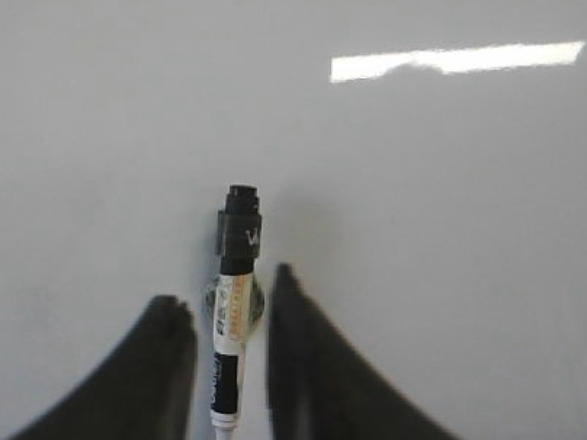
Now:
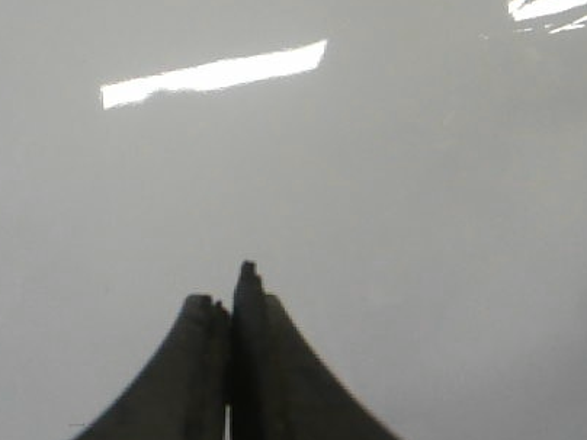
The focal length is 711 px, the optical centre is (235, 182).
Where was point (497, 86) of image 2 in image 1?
out of view
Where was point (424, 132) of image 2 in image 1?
out of view
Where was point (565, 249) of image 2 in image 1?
out of view
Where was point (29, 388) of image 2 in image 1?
hidden
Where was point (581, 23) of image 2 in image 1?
out of view
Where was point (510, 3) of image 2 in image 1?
out of view
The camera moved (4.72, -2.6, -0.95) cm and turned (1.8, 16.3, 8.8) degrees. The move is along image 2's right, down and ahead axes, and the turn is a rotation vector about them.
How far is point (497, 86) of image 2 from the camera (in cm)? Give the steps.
In image 1: out of view, so can't triangulate
Depth ≈ 41.5 cm
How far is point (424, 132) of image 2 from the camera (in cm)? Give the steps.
In image 1: out of view, so can't triangulate
Depth ≈ 40.7 cm
